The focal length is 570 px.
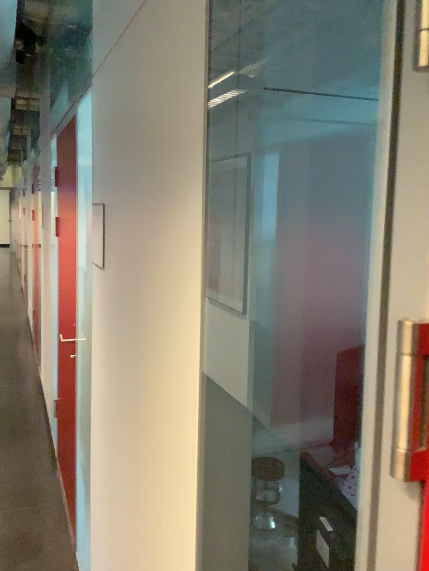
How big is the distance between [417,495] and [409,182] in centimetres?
24

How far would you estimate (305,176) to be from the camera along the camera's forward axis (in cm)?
95

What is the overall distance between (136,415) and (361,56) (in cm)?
151

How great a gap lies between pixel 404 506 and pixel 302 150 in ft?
2.07

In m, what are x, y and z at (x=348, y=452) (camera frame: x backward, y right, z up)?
(-2.16, 0.50, -0.63)

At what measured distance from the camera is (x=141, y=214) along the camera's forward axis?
4.34ft

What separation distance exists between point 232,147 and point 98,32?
1298mm

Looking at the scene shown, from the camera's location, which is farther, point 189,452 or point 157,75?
point 157,75

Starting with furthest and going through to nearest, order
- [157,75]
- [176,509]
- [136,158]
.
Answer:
1. [136,158]
2. [157,75]
3. [176,509]

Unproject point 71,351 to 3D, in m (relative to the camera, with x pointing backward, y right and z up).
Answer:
(-3.08, -0.76, -0.35)

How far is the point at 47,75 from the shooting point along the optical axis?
4.09 meters

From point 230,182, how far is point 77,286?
1.89 metres

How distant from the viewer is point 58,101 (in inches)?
149

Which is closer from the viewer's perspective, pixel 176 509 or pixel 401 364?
pixel 401 364

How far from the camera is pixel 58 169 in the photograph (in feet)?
9.44

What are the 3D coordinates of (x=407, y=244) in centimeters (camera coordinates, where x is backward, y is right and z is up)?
(-45, 15, 3)

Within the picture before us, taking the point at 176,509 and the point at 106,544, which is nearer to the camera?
the point at 176,509

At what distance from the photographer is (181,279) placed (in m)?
1.01

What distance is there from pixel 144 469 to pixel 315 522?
1.35 feet

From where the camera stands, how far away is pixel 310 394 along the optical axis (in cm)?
231

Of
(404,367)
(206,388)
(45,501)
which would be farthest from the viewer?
(45,501)

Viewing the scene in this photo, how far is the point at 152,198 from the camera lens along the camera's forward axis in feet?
4.00

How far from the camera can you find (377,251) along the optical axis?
451 mm
